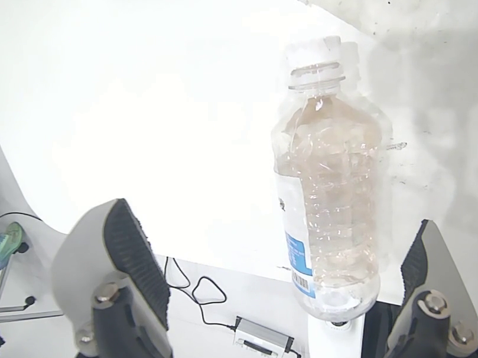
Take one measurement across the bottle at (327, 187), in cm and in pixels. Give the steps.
Real size ≈ 18.8 cm
Endpoints: (327, 37), (327, 320)
Size in pixels = 320 - 37 = 283 px
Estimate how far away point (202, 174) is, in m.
0.25
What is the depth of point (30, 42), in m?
0.24
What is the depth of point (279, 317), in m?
1.28
